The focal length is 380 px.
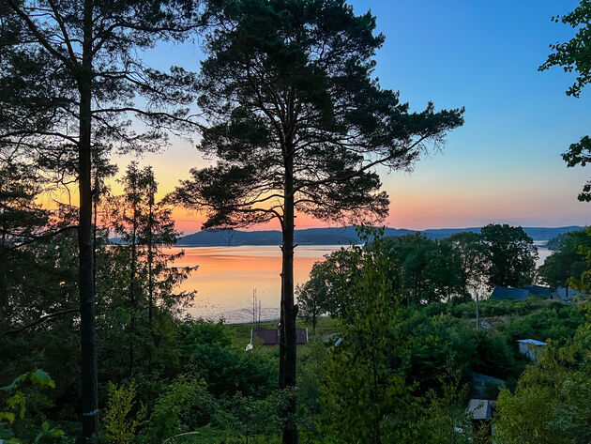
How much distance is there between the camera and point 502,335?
17.3m

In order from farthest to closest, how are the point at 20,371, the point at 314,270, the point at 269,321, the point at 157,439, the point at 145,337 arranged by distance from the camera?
the point at 269,321, the point at 314,270, the point at 145,337, the point at 20,371, the point at 157,439

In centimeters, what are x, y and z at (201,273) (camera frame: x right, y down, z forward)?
(-1904, 1042, 7688)

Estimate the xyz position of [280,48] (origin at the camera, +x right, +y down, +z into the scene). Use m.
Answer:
(-0.29, -3.30, 7.23)

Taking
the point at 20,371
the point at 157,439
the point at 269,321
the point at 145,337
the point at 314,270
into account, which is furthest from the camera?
the point at 269,321

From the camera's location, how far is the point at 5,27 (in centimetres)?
498

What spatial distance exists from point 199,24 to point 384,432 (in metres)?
6.39

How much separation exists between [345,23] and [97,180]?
5788 millimetres

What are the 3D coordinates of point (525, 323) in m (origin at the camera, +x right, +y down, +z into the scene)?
(11.55, 5.08, 19.09)

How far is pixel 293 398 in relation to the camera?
6.80m

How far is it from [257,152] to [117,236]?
542 centimetres

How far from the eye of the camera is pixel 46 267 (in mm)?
8859

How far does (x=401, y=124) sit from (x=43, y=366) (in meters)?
10.9

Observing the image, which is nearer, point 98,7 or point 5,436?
point 5,436

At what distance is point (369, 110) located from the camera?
8.44 metres

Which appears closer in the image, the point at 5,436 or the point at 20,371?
the point at 5,436

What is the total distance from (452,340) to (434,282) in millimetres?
21008

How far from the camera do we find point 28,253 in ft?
28.2

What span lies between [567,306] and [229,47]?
2637 centimetres

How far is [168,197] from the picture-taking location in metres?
9.13

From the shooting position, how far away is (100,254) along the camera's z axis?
1245 centimetres

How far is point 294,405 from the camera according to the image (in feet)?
25.0
